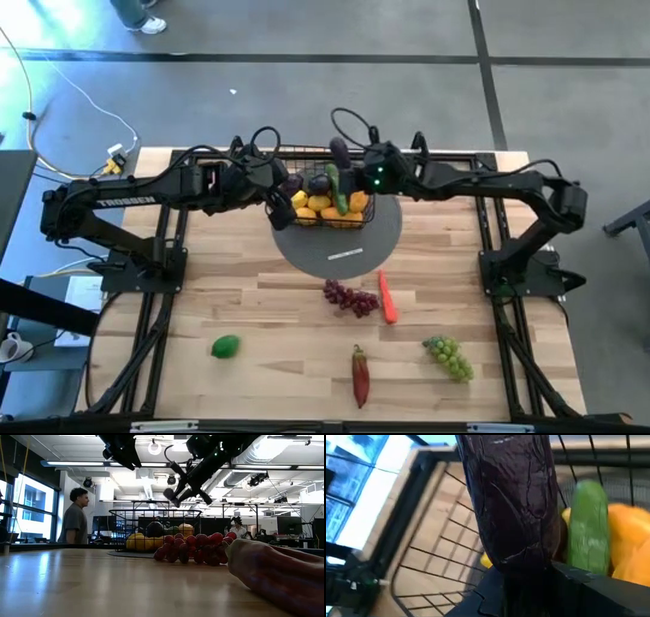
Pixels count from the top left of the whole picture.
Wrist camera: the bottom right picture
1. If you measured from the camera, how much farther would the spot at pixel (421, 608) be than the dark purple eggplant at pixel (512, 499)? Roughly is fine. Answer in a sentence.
The front-to-back separation from the dark purple eggplant at pixel (512, 499) back to the spot at pixel (421, 608) is 337 millimetres.
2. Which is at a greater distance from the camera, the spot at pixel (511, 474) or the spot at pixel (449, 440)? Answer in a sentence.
Of the spot at pixel (511, 474) and the spot at pixel (449, 440), the one with the larger depth is the spot at pixel (449, 440).
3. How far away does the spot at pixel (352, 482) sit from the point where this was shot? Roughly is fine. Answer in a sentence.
The range from the camera to the spot at pixel (352, 482) is 3191 millimetres.
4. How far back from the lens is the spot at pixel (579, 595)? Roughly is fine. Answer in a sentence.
The scene depth at the spot at pixel (579, 595) is 65 millimetres.
